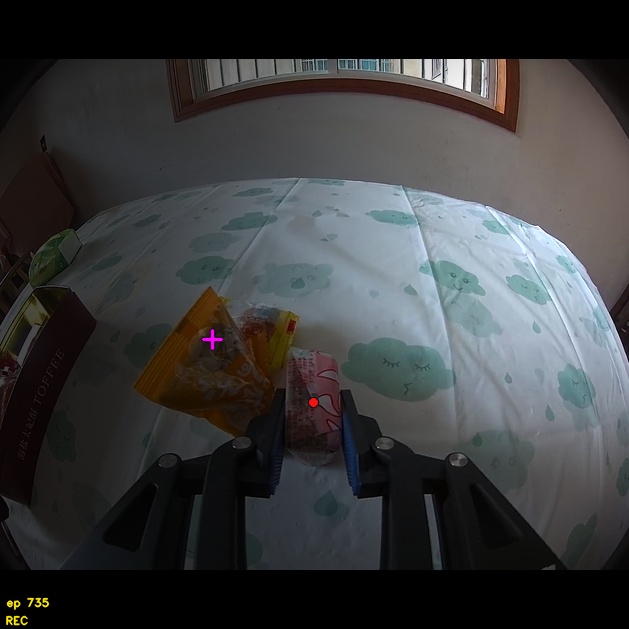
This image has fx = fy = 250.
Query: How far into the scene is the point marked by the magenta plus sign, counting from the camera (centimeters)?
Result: ~11.7 cm
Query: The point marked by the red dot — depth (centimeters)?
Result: ~10.0 cm
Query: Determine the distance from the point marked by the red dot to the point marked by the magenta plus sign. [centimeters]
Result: ~6.0 cm
